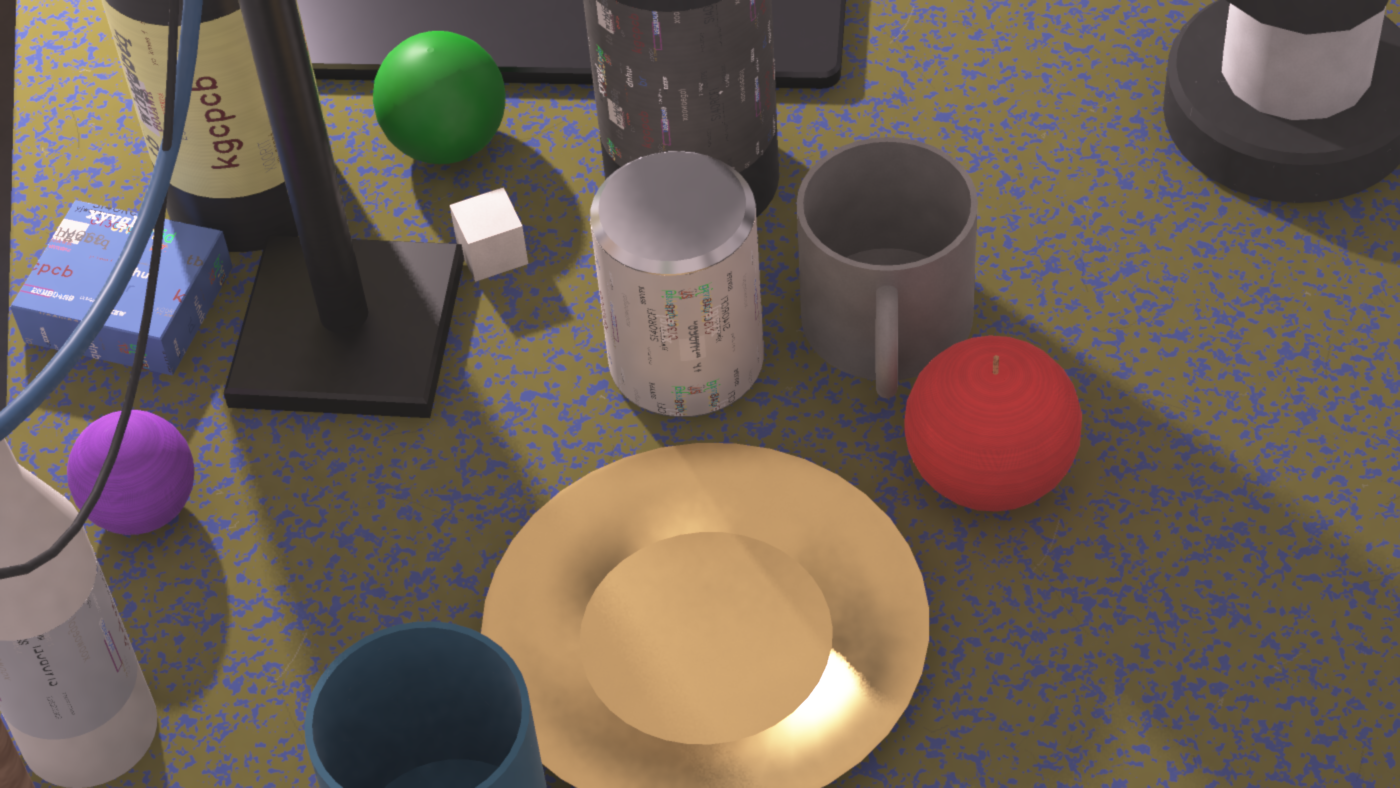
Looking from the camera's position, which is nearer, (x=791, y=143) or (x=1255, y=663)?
(x=1255, y=663)

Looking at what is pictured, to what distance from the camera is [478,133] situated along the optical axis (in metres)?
1.335

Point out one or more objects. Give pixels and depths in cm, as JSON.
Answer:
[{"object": "plate", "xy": [710, 622], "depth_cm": 118.0}, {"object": "ball", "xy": [136, 475], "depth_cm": 119.2}]

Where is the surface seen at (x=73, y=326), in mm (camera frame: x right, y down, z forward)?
(-300, -32, 1283)

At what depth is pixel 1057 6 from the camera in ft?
4.645

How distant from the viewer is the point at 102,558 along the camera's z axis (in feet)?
4.019

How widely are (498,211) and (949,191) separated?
0.221 m

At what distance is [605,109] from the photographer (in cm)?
128.4

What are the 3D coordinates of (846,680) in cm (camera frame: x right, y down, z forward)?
(6.3, 12.3, 115.2)

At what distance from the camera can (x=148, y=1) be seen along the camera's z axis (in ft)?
3.961

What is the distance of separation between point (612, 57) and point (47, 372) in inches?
16.72

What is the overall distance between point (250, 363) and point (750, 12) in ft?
0.950

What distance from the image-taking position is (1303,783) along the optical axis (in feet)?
3.671

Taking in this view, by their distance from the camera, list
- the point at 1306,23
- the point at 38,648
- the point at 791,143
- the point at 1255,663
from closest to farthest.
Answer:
the point at 38,648 < the point at 1255,663 < the point at 1306,23 < the point at 791,143

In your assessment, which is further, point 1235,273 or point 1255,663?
point 1235,273

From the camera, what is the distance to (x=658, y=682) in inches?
45.76

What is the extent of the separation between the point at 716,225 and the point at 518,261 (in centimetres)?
16.6

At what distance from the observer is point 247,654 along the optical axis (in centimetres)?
118.8
